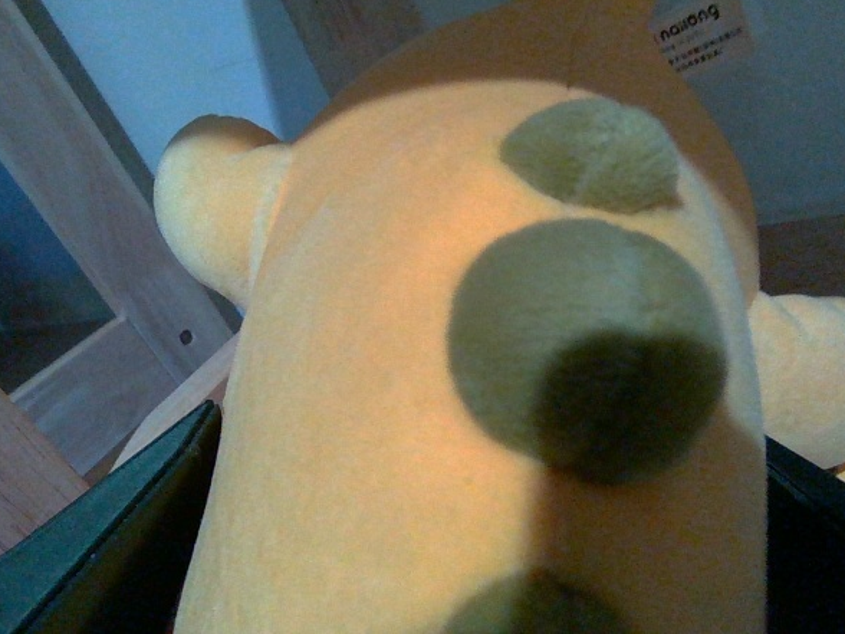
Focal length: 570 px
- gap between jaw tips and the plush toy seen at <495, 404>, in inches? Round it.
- 2 in.
